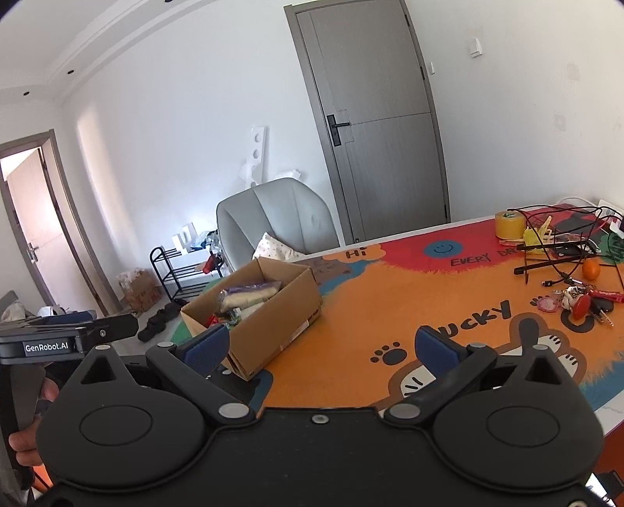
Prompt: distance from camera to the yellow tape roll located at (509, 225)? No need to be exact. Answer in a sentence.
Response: In this image, the depth of the yellow tape roll located at (509, 225) is roughly 0.6 meters.

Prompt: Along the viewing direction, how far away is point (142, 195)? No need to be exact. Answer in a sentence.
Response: From the viewpoint of this photo, point (142, 195) is 2.2 meters away.

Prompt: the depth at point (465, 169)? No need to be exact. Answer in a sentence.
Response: Point (465, 169) sits 1.7 meters from the camera.

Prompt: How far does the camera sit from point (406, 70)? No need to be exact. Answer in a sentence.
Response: The camera is separated from point (406, 70) by 1.7 meters.

